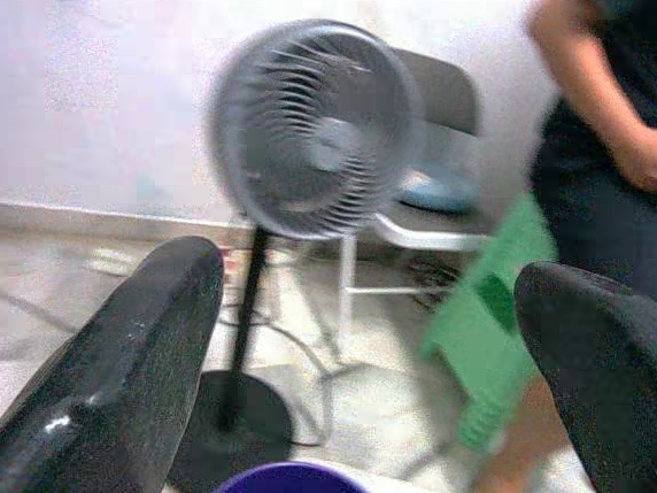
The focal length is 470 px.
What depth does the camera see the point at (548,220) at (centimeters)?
In camera coordinates, the point at (548,220) has a depth of 86.4 cm.
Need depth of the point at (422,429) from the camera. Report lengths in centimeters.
The distance between the lens and the point at (422,429) is 104.5 cm.
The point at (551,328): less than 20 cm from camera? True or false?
True
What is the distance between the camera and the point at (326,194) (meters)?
Looking through the camera, the point at (326,194) is about 0.579 m away.
